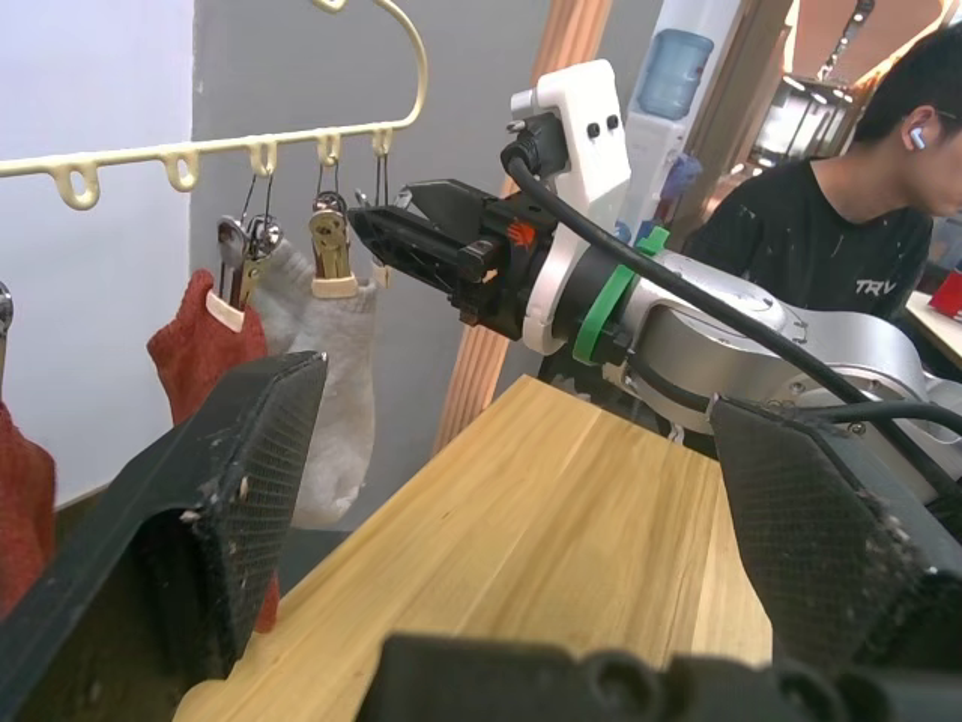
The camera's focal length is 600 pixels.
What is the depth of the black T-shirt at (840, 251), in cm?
95.3
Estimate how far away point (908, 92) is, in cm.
79.0
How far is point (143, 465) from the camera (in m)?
0.066
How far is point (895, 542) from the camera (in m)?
0.063
